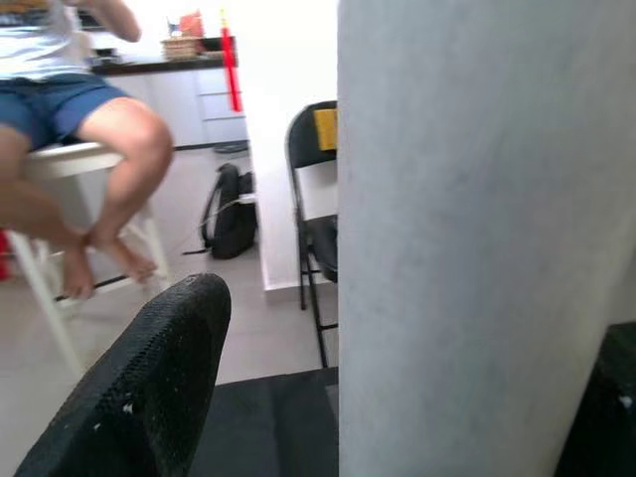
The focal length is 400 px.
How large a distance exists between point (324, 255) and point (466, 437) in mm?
939

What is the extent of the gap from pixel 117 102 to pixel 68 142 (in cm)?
16.6

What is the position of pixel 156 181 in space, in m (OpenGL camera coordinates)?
(-0.413, 0.140, -1.023)

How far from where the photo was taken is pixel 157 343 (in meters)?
0.07

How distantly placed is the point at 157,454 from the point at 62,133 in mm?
1124

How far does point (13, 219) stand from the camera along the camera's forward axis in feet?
2.96

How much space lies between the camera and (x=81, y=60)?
3.373 ft

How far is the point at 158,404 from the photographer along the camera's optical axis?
0.06 m

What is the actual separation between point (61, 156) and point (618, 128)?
1139mm

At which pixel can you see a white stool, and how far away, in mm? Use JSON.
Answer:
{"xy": [59, 158], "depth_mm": 959}

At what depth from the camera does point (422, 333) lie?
0.05 meters

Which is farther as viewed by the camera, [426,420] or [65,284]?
[65,284]

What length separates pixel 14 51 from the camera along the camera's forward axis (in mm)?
911

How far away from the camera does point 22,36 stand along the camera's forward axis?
0.91 meters

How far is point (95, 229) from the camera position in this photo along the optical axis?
1.08 m

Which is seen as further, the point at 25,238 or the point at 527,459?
the point at 25,238

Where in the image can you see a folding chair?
(314, 223)

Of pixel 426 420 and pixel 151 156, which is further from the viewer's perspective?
pixel 151 156

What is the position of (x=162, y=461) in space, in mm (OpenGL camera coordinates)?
(-25, -36, -63)
